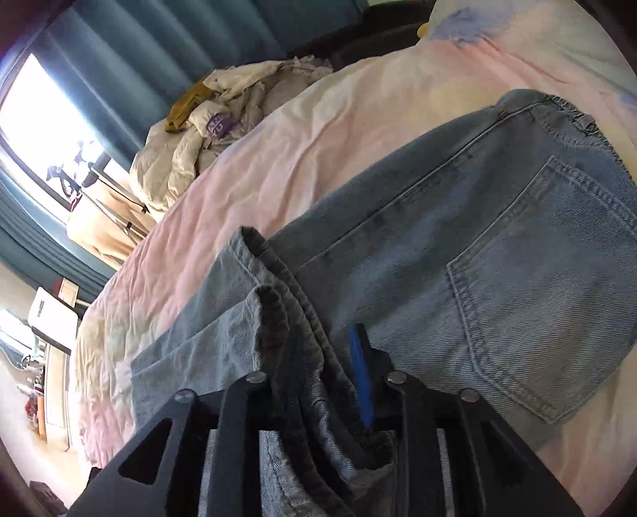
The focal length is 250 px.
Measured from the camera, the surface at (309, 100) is 36 cm away.
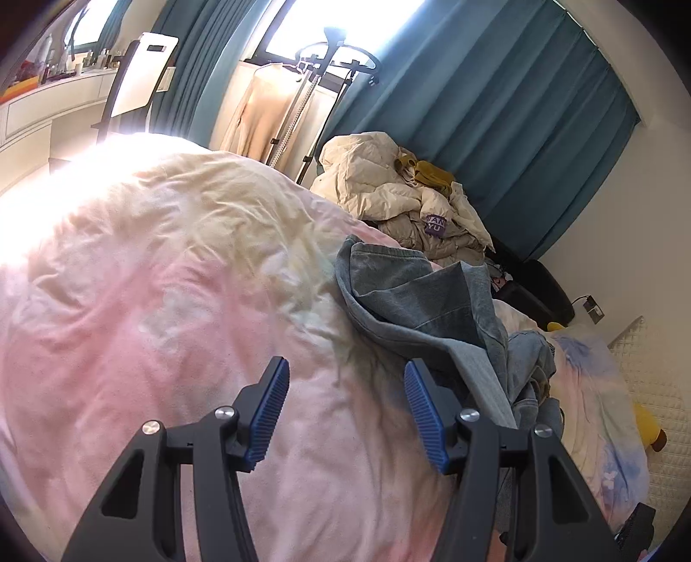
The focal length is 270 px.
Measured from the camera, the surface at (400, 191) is 99 cm away.
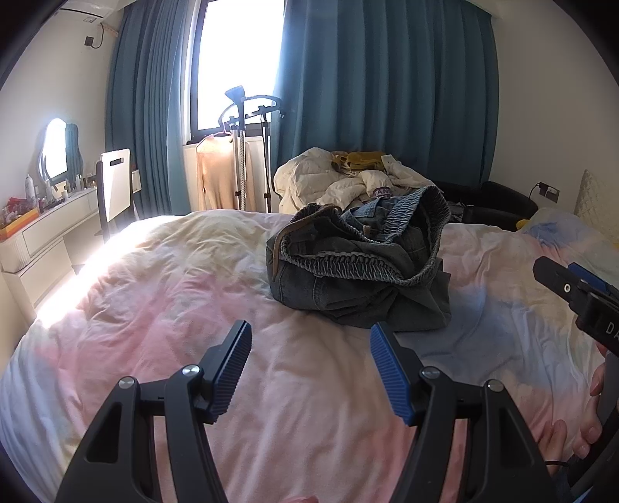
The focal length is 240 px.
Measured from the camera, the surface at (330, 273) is 30 cm away.
